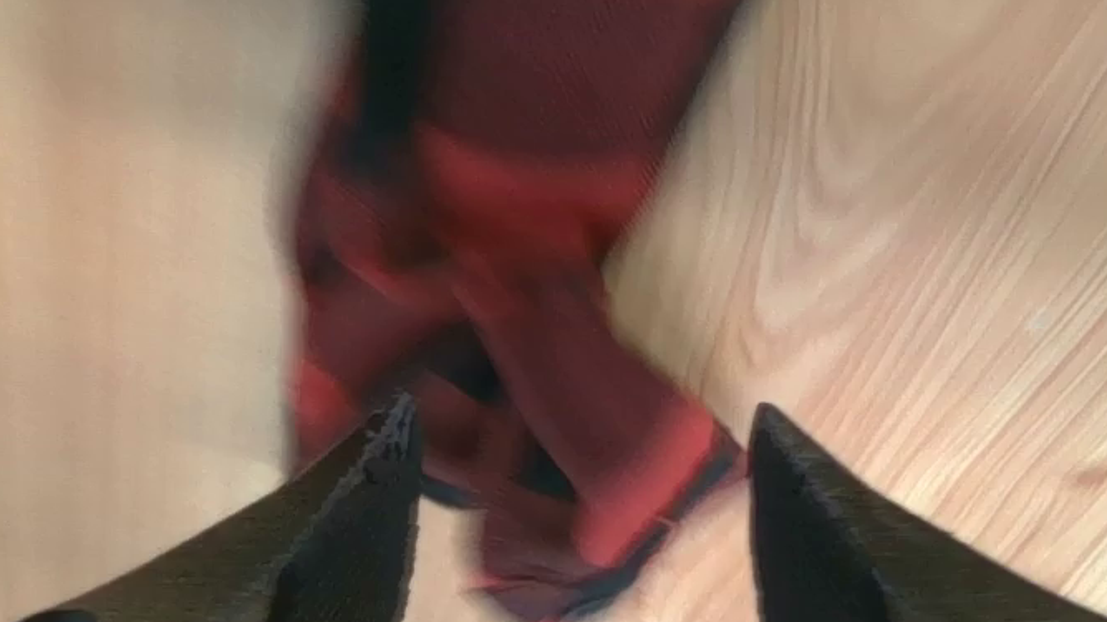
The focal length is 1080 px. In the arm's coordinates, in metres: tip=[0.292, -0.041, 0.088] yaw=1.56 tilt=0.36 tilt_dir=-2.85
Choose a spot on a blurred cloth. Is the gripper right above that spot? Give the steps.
Blurred cloth: at (546, 440)
Spot straight below the gripper: (628, 217)
Error right in the image: about -0.013 m
Error up in the image: about -0.034 m
Image right, in the arm's axes = (cos(yaw), sin(yaw)) = (cos(1.56), sin(1.56)) = (0.011, 1.000)
Image up, in the arm's axes = (-sin(yaw), cos(yaw)) = (-1.000, 0.011)
Move = error right * image right + error up * image up = -0.013 * (0.011, 1.000) + (-0.034) * (-1.000, 0.011) = (0.034, -0.013) m
Goal = tip + move = (0.292, -0.041) + (0.034, -0.013) = (0.326, -0.054) m
Length of the move = sqrt(0.034^2 + (-0.013)^2) = 0.036 m
Lined up (within 0.02 m)? 0.036 >= 0.02, so no
